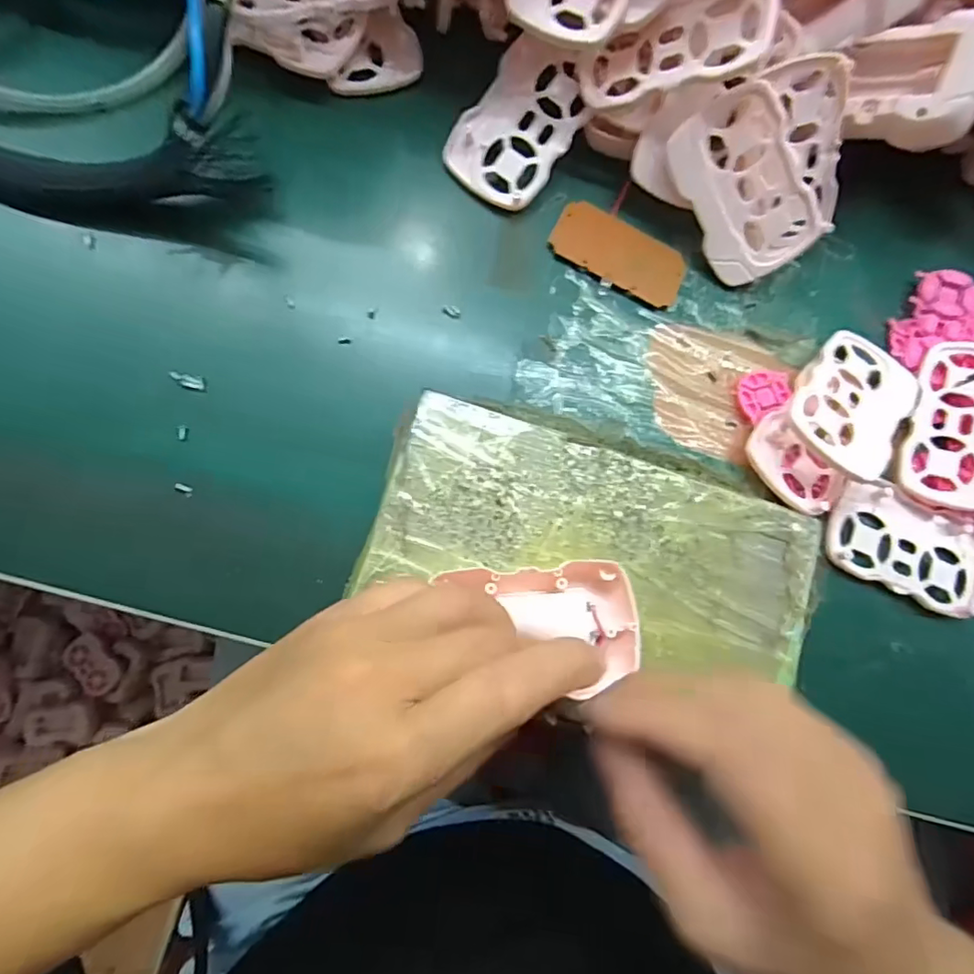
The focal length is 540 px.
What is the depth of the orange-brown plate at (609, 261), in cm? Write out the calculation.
Edge pixels: (557, 219), (680, 286)
True size ≈ 7.6 cm
Apparent size = √((680 - 557)² + (286 - 219)²) = 140 px
Distance = focal length · true size / apparent size = 540 · 7.6 / 140 = 29.3 cm
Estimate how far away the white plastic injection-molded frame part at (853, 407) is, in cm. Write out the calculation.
Edge pixels: (795, 380), (892, 448)
True size ≈ 6.2 cm
Apparent size = √((892 - 795)² + (448 - 380)²) = 118 px
Distance = focal length · true size / apparent size = 540 · 6.2 / 118 = 28.4 cm
